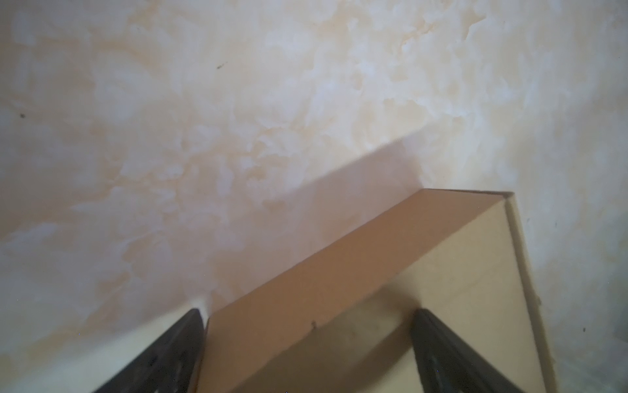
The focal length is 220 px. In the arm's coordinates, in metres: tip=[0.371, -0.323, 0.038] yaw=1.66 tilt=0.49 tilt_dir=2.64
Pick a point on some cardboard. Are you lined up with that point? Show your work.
Cardboard: pixel (315, 333)
Spot straight below the gripper: (304, 323)
Offset right in the picture ≈ -0.001 m
Offset up in the picture ≈ 0.006 m, after correcting for the viewing angle (in raw pixels, the point is below the landing spot)
Picture right, in the arm's axes = (cos(yaw), sin(yaw)) = (cos(1.66), sin(1.66)) = (-0.089, 0.996)
Picture up, in the arm's axes = (-sin(yaw), cos(yaw)) = (-0.996, -0.089)
Move = offset right × picture right + offset up × picture up = -0.001 × (-0.089, 0.996) + 0.006 × (-0.996, -0.089) = (-0.006, -0.002) m
Goal = tip + move = (0.371, -0.323) + (-0.006, -0.002) = (0.365, -0.325) m
Length of the move = √((-0.006)² + (-0.002)²) = 0.006 m
Lined up (within 0.02 m)? 0.006 < 0.02, so yes
